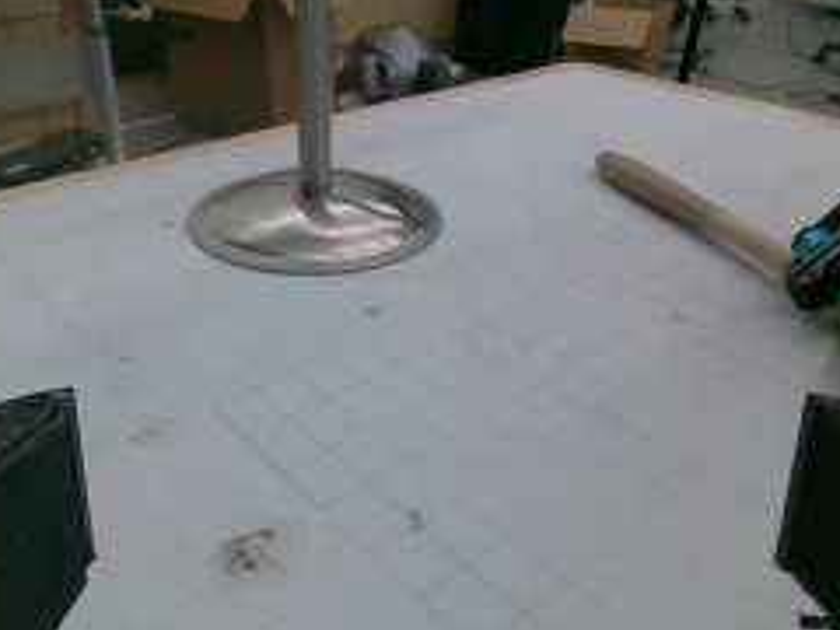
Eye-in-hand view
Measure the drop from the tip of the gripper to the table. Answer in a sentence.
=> I'd estimate 11.4cm.
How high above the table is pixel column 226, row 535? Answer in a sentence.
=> It's 0.0cm up.
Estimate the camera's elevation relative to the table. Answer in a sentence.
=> It's 18.6cm up.
